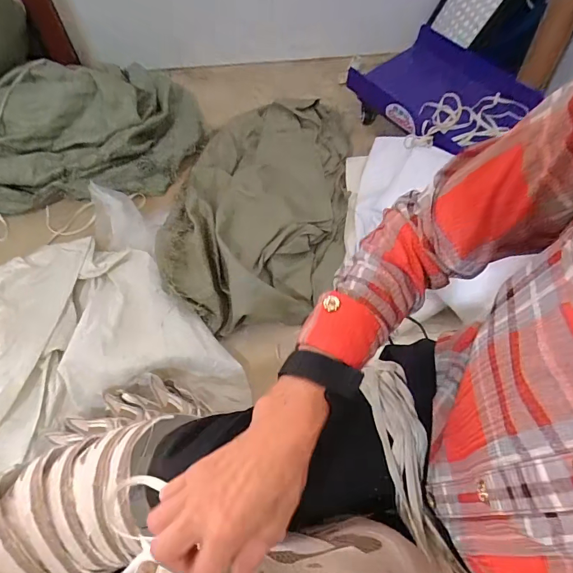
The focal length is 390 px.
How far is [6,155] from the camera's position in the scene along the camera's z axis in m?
0.936

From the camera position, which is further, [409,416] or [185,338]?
[185,338]

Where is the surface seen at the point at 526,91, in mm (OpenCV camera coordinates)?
(650, -525, 1169)

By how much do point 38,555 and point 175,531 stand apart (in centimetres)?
26.0

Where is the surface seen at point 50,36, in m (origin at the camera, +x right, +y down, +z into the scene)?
(-0.658, -0.689, 1.120)

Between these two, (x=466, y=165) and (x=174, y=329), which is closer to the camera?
(x=466, y=165)

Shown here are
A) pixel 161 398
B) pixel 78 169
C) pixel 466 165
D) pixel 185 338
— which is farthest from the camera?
pixel 78 169

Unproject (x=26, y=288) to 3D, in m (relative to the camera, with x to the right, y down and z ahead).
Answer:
(-0.568, 0.005, 0.824)

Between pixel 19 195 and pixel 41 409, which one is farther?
pixel 19 195

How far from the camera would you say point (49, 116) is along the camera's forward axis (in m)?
0.945

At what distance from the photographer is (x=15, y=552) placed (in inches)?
14.39

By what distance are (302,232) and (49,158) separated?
2.172 feet

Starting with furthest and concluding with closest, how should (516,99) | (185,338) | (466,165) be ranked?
1. (516,99)
2. (185,338)
3. (466,165)

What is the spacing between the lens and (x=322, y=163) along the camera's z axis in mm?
1041

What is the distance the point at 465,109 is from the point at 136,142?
88.2 cm

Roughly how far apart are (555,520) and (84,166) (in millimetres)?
1052

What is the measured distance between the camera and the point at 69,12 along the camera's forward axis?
1056 mm

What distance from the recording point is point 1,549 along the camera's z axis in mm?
364

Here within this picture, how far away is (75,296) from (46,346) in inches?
4.95

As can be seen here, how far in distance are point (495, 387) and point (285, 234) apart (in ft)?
2.265

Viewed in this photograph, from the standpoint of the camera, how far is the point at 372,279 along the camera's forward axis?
0.318 meters

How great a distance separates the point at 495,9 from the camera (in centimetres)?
117.0

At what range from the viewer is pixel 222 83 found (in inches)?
46.96
